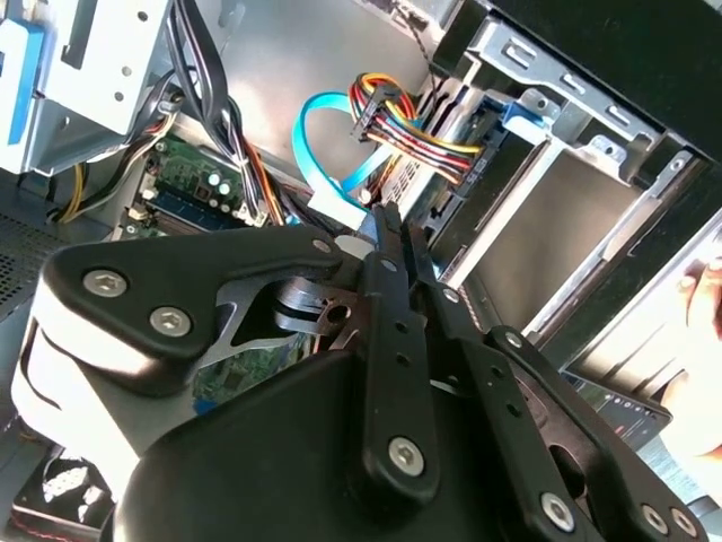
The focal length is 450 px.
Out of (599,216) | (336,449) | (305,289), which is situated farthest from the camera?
(599,216)

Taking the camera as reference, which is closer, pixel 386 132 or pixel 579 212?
pixel 386 132

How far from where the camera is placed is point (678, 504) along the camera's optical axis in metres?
0.084

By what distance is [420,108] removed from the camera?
275mm

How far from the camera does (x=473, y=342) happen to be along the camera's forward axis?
10.2cm

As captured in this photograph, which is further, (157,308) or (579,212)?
(579,212)

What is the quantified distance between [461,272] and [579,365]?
0.955 ft

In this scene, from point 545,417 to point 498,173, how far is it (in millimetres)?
115

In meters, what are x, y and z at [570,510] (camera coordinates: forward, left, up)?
(0.067, -0.032, -0.037)

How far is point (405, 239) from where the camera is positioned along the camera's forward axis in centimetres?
15.1

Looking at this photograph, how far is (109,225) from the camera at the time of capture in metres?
0.356

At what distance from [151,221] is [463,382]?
30.5 centimetres

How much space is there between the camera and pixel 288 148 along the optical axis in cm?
33.7

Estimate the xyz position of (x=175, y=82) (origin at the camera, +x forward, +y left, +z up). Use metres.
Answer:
(0.257, 0.107, 0.107)

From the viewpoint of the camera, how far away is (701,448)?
1.576 ft

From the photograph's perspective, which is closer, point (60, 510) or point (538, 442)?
point (538, 442)

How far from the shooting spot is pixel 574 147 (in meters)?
0.180

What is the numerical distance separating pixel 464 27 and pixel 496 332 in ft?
0.338

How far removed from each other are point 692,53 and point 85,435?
0.201 meters

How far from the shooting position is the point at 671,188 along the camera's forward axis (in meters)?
0.175

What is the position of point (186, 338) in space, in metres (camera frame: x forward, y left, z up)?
(0.070, 0.027, -0.011)

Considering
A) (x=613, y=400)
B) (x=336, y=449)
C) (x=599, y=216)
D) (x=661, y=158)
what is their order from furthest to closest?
1. (x=613, y=400)
2. (x=599, y=216)
3. (x=661, y=158)
4. (x=336, y=449)

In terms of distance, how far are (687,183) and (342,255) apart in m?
0.145
